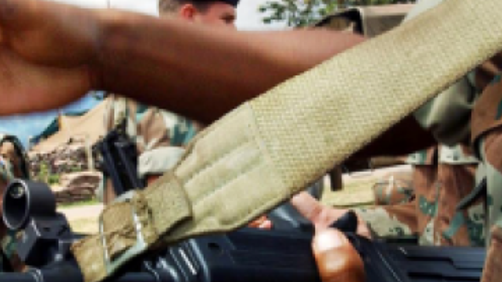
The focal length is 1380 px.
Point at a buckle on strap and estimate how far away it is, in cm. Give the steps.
Location: (137, 226)
Endpoints: (106, 275), (144, 196)
Size in the image = √((144 − 106)² + (275 − 196)²) = 88 px
Actual size ≈ 4.4 cm
Distance = focal length × actual size ÷ size in the image = 1380 × 4.4 ÷ 88 = 69.0 cm
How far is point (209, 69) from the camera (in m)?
0.772
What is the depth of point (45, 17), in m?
0.693
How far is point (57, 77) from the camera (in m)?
0.707
